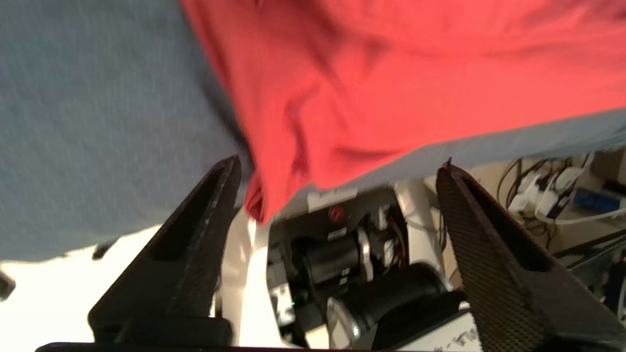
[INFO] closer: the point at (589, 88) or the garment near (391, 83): The garment near (391, 83).
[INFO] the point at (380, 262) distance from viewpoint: 74.8 cm.
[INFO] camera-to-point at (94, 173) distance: 16.2 cm.
